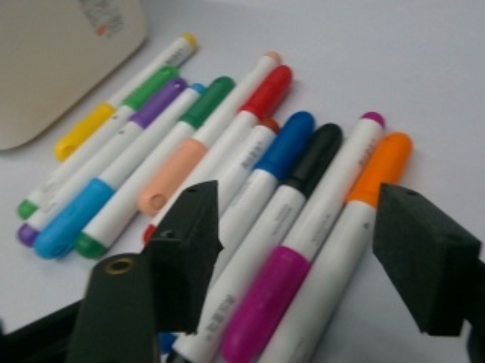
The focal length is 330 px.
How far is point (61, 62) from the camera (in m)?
0.225
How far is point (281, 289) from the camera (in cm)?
13.0
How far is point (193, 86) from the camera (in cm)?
21.9
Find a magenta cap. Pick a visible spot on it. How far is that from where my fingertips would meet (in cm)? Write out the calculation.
Where the fingertips would meet: at (291, 200), depth ≈ 11.2 cm
Magenta cap: at (264, 306), depth ≈ 12.7 cm
Forward = object depth - fingertip depth = 12.7 - 11.2 = 1.5 cm
Right of the fingertips ≈ -0.9 cm
Down from the fingertips ≈ 4.2 cm
Distance = √(forward² + right² + down²) = √(1.5² + (-0.9)² + 4.2²) = 4.5 cm
